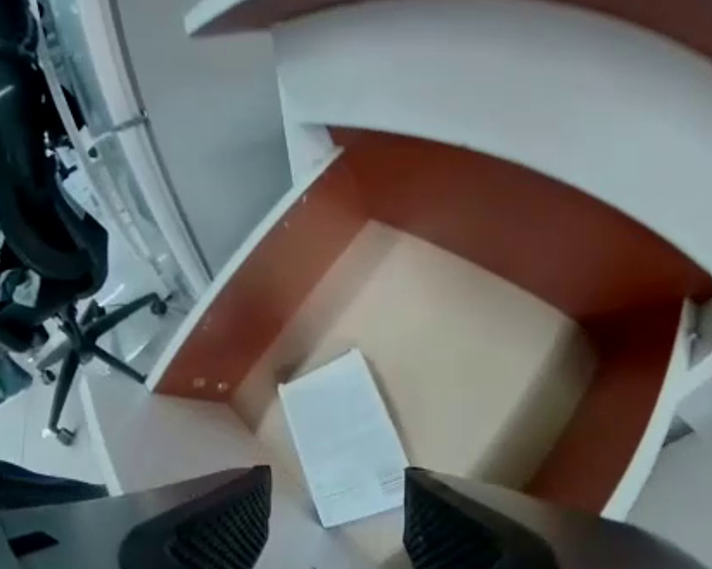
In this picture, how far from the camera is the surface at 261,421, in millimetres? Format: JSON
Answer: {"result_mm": 240}
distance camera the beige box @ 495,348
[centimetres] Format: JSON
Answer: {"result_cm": 22.4}
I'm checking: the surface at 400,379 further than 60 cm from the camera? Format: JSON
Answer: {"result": false}
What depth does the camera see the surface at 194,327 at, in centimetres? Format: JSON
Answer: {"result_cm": 19.0}
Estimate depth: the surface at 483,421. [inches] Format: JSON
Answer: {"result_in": 7.8}
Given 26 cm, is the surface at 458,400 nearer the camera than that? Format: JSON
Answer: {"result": true}
